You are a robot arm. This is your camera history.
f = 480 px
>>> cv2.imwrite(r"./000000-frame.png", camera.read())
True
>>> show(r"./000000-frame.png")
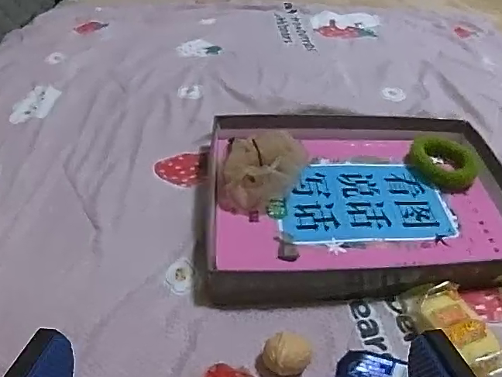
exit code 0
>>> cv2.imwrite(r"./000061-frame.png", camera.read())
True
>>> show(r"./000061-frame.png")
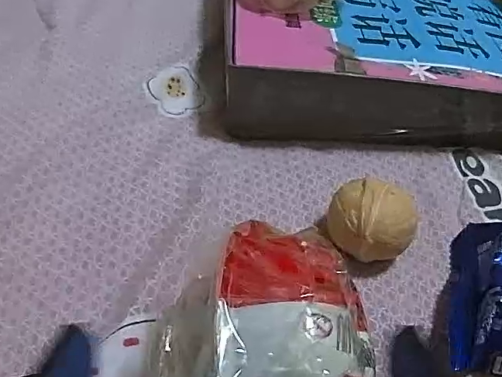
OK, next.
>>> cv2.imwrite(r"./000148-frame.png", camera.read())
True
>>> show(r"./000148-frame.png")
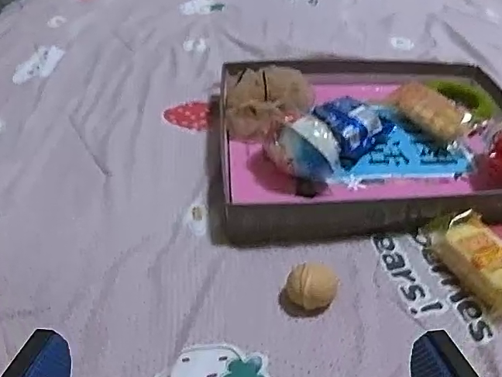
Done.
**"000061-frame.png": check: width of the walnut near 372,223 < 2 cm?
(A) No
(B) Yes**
A

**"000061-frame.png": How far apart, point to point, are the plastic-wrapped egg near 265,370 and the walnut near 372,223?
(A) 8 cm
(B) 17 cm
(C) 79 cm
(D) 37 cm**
A

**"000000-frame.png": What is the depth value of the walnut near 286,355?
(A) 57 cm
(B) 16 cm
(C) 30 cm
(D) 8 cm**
C

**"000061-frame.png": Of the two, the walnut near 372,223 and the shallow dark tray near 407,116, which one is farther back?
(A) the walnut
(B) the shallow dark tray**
B

